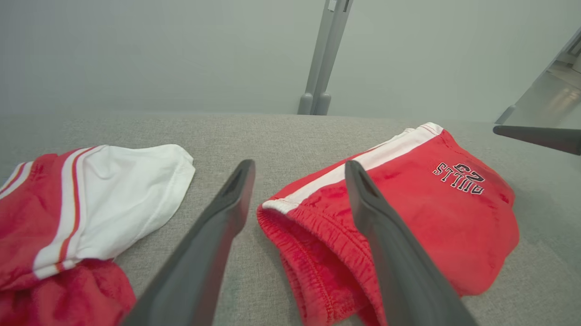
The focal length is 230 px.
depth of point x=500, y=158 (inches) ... 14.0
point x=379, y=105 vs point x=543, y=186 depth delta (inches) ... 16.6
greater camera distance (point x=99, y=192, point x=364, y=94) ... point x=364, y=94
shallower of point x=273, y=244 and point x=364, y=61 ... point x=273, y=244
